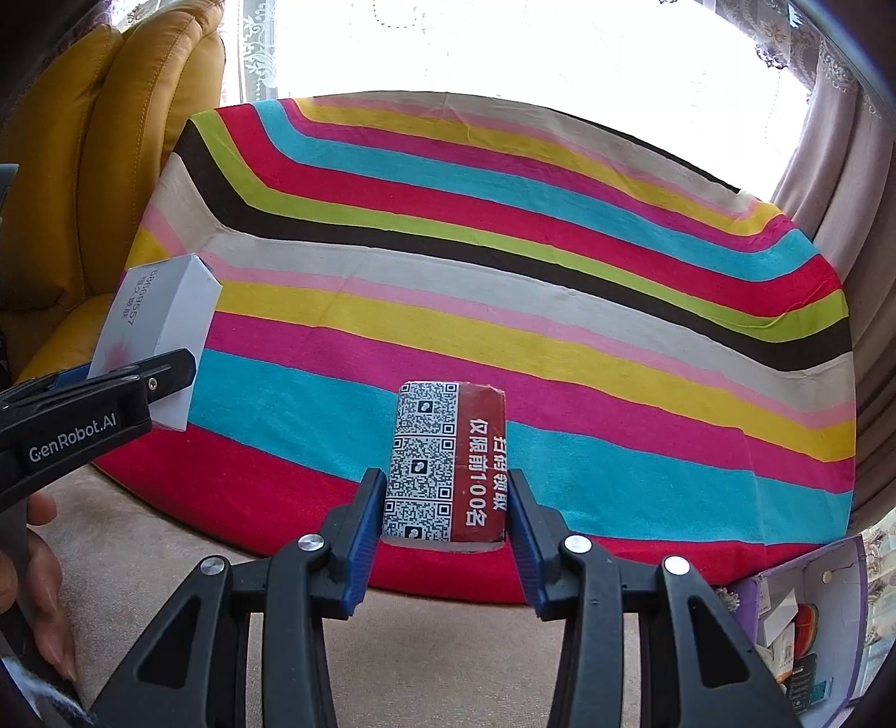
the small red pack - width: 1.5 inches
camera-nearest of the white box @ (163, 307) and the small red pack: The small red pack
the small red pack @ (446, 494) ↔ the white box @ (163, 307) distance: 6.1 inches
